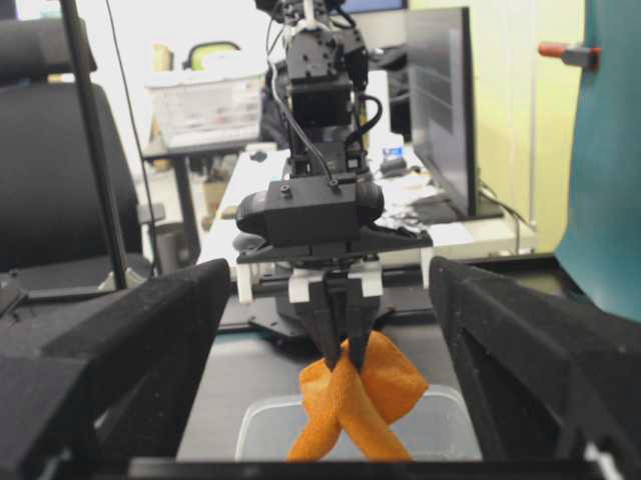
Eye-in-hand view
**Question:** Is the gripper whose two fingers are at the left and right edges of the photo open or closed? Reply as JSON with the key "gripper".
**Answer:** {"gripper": "open"}

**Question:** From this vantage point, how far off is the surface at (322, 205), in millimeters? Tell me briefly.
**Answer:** Close to 397 mm.

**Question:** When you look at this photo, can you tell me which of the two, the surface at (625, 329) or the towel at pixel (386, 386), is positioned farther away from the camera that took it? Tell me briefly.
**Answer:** The towel at pixel (386, 386) sits farther back.

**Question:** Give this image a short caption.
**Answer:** Robot arm holding an orange cloth

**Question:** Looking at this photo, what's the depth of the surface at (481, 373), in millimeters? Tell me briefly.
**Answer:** Roughly 130 mm.

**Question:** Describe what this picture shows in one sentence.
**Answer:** A black robot arm grips an orange cloth over a clear plastic bin, seen between the two dark fingers of another gripper, with an office desk and monitor behind.

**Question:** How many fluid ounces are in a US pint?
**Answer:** There are 16 US fluid ounces in a US pint.

